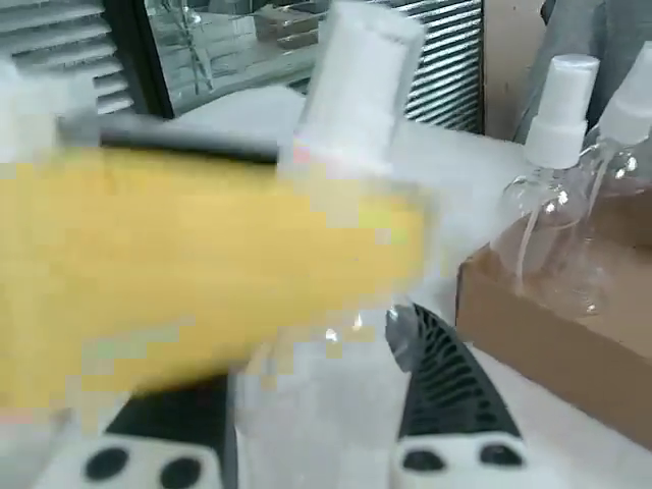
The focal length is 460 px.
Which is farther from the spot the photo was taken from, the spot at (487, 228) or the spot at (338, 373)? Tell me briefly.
I think the spot at (487, 228).
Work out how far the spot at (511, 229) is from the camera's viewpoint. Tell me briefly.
It's about 24.0 centimeters away.
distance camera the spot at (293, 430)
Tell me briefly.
About 10.6 centimeters from the camera.
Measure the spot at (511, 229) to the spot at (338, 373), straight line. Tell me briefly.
Estimated: 16.8 centimeters.
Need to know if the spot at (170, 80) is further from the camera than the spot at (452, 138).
Yes
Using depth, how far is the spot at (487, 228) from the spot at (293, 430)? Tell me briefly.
Approximately 30.7 centimeters.
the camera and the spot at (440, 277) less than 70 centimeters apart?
Yes
